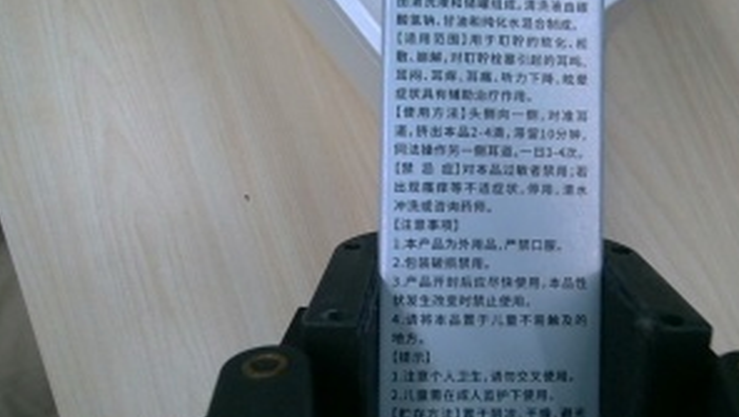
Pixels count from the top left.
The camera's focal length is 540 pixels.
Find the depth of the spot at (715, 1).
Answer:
33.5 cm.
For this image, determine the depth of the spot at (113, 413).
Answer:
30.1 cm.
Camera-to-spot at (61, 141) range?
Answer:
32.6 cm.
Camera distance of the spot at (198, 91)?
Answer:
32.9 cm.
